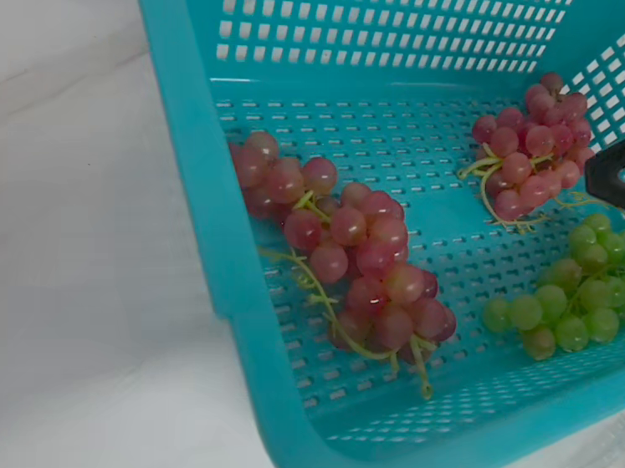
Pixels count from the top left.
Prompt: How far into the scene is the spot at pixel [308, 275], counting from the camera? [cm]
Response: 28cm

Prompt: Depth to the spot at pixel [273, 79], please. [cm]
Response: 34cm

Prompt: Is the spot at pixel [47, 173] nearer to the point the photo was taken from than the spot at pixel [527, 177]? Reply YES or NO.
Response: YES

